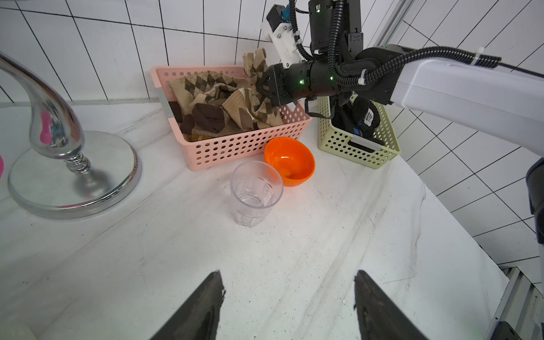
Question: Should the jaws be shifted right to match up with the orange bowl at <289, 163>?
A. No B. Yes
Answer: B.

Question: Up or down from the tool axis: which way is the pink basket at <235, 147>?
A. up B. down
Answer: B.

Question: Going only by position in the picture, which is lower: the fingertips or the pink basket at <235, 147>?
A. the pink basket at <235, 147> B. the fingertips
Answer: B.

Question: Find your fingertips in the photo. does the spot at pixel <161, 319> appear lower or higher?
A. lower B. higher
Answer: A.

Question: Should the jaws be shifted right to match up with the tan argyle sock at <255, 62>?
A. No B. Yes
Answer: A.

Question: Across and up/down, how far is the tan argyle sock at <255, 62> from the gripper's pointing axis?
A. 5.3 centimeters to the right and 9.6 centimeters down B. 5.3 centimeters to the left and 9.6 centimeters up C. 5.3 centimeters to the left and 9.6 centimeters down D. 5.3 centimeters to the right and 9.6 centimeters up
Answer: B.

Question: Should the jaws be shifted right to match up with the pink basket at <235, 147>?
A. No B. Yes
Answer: A.

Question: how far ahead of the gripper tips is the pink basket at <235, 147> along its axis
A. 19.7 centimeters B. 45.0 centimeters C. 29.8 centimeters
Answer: C.

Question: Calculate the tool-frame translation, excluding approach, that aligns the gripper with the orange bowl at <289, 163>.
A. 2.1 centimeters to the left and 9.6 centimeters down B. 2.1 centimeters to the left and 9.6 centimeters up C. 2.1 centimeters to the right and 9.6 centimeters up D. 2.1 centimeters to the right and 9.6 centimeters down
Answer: D.

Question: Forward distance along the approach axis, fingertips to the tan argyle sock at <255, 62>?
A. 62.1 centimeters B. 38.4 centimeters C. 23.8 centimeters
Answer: B.

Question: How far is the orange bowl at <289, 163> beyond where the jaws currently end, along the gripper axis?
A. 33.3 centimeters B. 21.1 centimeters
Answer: A.

